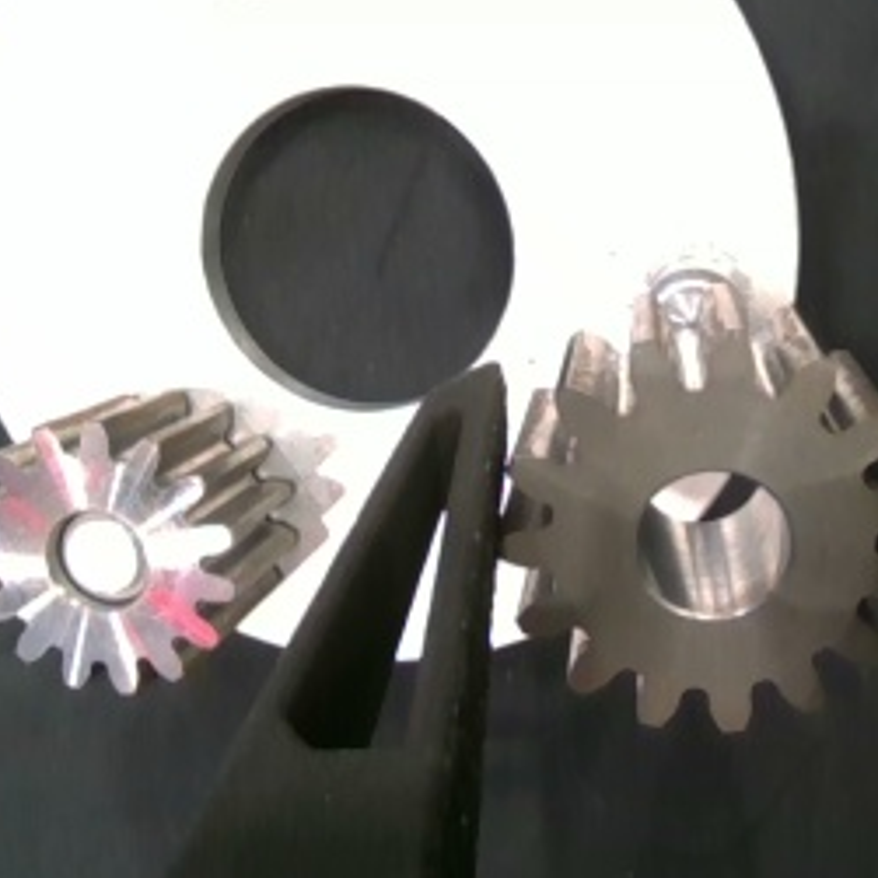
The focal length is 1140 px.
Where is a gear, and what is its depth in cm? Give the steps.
Pixel: (666, 585)
Endpoints: (570, 343), (813, 655)
Span in pixels = √((813 - 570)² + (655 - 343)²) = 395 px
Real span ≈ 3.9 cm
Distance = focal length × real span / span in pixels = 1140 × 3.9 / 395 = 11.3 cm
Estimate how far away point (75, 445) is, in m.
0.162
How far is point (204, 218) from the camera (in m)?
0.181
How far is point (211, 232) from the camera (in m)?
0.184
